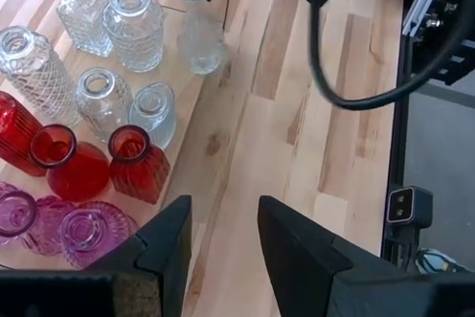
**If the photo is revealed on screen with a downward wipe, which of the small red vase located at [75, 161] or the ribbed pink vase located at [98, 226] shows up first?**
the small red vase

**If the camera pans right, will the ribbed pink vase located at [98, 226] drift toward the middle of the frame?**
no

**Would a line sliding down from the top of the photo reach the small red vase located at [75, 161] before the ribbed pink vase located at [98, 226]?**
yes

